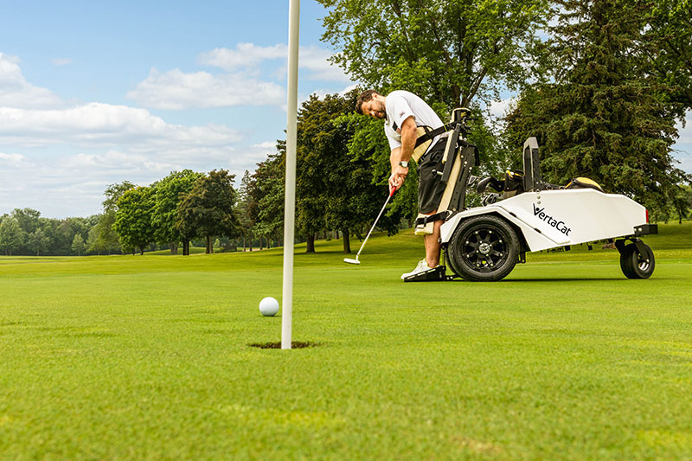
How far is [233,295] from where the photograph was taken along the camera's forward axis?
23.6 feet

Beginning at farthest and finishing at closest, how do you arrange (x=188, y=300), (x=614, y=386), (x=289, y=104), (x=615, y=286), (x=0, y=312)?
1. (x=615, y=286)
2. (x=188, y=300)
3. (x=0, y=312)
4. (x=289, y=104)
5. (x=614, y=386)

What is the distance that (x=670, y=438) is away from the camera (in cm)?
144

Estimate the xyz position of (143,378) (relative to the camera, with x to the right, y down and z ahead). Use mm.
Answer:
(-748, 546, 2152)

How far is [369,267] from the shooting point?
1925 cm

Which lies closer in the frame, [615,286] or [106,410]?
[106,410]

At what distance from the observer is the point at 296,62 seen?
283cm

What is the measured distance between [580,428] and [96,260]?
42.8 m

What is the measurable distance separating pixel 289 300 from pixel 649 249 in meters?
8.20

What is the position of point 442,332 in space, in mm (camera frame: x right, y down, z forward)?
(575, 609, 3479)

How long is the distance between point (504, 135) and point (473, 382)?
1336 inches

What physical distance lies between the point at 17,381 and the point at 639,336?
311 cm

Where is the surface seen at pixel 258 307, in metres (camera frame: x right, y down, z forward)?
(-0.82, 0.72, 5.46)

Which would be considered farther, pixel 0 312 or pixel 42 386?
pixel 0 312

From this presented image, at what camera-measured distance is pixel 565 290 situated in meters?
7.05

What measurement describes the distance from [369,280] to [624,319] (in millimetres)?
6313

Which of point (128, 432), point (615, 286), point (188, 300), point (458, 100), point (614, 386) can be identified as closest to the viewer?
point (128, 432)

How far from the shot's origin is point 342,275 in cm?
1304

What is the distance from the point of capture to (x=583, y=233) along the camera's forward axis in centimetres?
838

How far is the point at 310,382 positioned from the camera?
2.05m

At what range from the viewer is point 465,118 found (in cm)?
871

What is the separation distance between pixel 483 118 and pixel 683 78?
15339 mm

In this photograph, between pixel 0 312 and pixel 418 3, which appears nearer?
pixel 0 312
